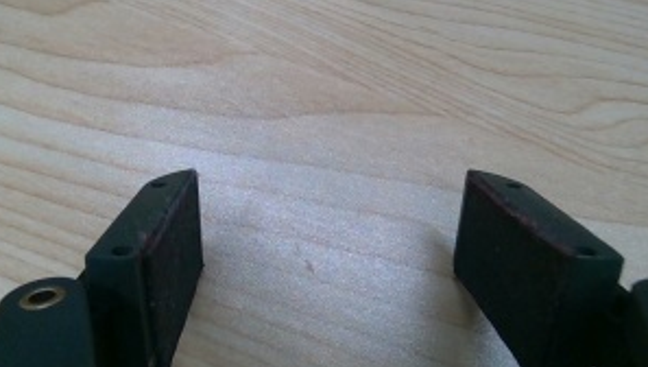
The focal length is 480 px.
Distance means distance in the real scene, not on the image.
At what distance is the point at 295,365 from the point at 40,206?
7.4 cm

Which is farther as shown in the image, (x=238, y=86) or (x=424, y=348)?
(x=238, y=86)

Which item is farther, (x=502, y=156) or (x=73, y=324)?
(x=502, y=156)

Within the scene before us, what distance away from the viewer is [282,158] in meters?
0.125

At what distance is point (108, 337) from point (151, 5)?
0.118 m

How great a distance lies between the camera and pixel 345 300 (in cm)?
10.8

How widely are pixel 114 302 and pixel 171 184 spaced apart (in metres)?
0.028

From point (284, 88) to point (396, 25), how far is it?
0.142ft

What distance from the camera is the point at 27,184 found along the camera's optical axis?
116mm

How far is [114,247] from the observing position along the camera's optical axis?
6.5cm

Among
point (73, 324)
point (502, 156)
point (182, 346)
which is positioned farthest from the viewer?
point (502, 156)

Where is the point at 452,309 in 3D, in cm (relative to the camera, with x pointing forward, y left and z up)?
(10.9, -2.9, -2.9)

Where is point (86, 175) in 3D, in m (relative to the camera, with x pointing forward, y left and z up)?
(0.119, 0.062, 0.002)

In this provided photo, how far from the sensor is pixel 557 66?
147mm

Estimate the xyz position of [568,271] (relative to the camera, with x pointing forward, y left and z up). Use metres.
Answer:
(0.069, -0.034, -0.012)

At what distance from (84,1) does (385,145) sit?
10.7cm

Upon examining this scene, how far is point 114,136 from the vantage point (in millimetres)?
125

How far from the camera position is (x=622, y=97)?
5.65 inches

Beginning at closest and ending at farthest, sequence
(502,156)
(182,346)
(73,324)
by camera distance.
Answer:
(73,324), (182,346), (502,156)

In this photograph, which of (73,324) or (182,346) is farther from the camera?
(182,346)

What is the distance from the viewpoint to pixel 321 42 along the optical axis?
0.477ft

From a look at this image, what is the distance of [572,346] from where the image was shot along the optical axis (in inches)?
2.84

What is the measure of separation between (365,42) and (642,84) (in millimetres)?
83
